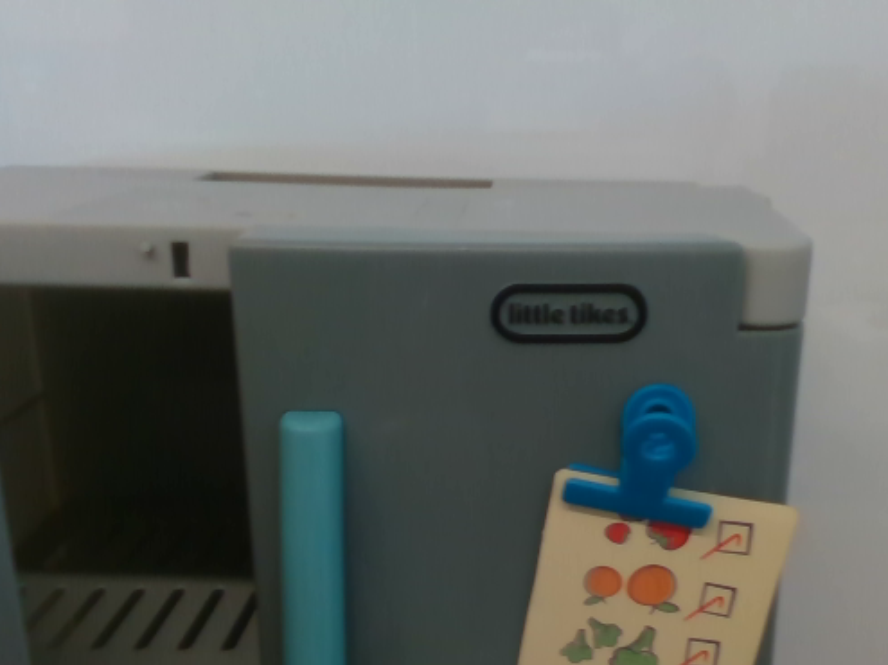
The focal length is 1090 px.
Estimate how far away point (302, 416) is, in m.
0.346
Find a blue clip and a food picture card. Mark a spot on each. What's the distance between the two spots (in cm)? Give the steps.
Blue clip: pixel (648, 453), depth ≈ 34.0 cm
Food picture card: pixel (660, 597), depth ≈ 36.3 cm
Difference in the image plane ≈ 4.8 cm
Depth difference = 36.3 - 34.0 = 2.3 cm
Distance = √(difference in the image plane² + depth difference²) = √(4.8² + 2.3²) = 5.3 cm
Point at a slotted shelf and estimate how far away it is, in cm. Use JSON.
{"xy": [137, 628], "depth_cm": 50.0}
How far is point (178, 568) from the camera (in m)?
0.548
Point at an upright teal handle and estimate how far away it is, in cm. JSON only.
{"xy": [313, 628], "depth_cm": 35.4}
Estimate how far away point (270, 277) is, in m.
0.337
